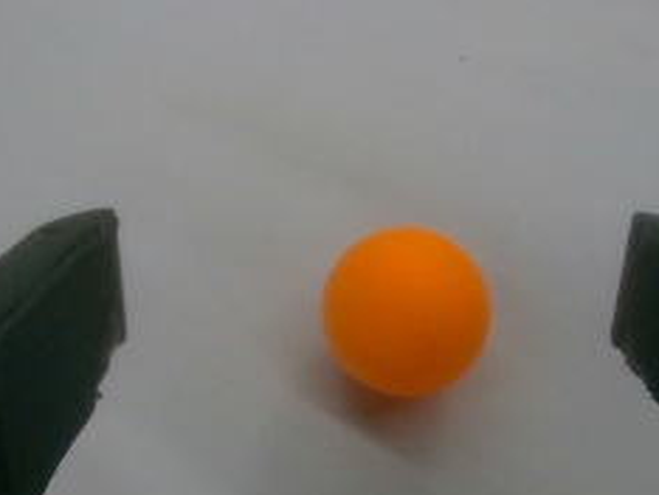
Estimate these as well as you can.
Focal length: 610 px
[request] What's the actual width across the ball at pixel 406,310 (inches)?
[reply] 1.6 in
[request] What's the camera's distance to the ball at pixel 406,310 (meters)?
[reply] 0.140 m
